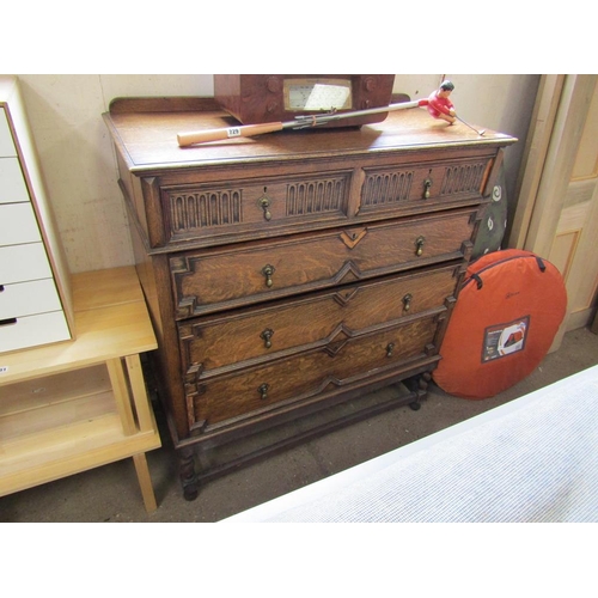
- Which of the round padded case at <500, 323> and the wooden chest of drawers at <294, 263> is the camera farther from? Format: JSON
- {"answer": "round padded case"}
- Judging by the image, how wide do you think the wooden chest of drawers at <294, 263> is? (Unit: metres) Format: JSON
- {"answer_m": 1.06}
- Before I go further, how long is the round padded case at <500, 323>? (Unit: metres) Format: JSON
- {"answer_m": 0.66}
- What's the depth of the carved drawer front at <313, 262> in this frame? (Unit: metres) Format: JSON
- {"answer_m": 1.82}
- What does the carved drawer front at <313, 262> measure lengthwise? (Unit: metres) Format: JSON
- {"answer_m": 0.91}
